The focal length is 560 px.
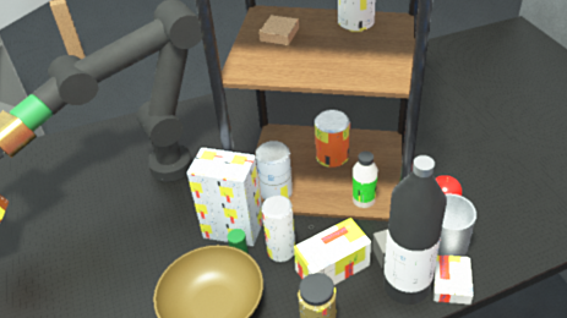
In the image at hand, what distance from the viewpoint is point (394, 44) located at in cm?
101.2

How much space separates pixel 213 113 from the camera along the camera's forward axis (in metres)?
1.420

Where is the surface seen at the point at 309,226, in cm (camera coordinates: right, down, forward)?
(5.3, 13.6, 113.2)

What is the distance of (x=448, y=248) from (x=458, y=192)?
139 mm

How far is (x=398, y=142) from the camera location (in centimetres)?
128.6

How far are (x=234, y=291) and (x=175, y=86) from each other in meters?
0.412

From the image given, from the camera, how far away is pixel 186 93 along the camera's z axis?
9.157 feet

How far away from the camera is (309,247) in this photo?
101.2 cm

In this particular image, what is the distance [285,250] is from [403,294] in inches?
9.06

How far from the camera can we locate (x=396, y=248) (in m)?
0.908

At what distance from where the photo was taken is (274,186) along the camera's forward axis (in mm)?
1137

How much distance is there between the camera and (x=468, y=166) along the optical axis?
1225 mm

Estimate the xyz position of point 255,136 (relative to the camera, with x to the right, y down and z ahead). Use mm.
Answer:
(-65, -54, 1347)

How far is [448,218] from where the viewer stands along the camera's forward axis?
1.090 meters

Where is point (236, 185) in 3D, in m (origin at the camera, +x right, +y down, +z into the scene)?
(-0.080, 0.046, 1.000)
